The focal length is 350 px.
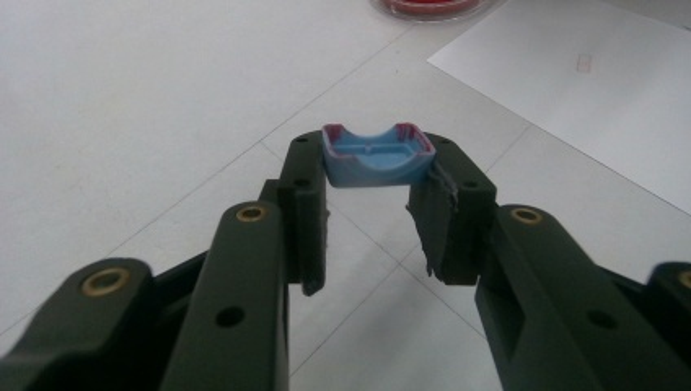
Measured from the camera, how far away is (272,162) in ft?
0.546

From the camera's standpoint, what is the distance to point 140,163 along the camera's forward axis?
173mm

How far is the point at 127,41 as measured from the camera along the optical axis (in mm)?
230

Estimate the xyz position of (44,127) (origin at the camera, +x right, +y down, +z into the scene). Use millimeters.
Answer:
(-165, -37, 193)

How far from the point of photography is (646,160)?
0.484 ft

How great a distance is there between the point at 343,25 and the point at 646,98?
16.3 cm

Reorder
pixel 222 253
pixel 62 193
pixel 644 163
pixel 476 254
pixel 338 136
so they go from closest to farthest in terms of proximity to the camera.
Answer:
pixel 222 253, pixel 476 254, pixel 338 136, pixel 644 163, pixel 62 193

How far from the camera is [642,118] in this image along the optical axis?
15.9 cm

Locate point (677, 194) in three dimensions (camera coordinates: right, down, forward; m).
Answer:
(0.132, 0.000, 0.138)

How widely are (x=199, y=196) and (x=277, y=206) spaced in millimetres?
89

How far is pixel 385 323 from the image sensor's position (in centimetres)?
12.4

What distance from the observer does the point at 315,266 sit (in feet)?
0.287

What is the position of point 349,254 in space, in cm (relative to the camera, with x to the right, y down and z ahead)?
(0.2, 2.4, 13.9)

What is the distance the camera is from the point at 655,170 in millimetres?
145

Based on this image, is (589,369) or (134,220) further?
(134,220)

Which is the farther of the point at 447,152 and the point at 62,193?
the point at 62,193

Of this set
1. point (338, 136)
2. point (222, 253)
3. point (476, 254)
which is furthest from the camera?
point (338, 136)

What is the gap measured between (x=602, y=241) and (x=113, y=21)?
0.313m

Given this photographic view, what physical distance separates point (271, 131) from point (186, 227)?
0.061 metres

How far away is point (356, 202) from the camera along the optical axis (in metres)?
0.151

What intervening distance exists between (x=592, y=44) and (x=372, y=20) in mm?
122

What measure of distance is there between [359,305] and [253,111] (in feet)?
0.375

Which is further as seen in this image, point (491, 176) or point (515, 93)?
point (515, 93)
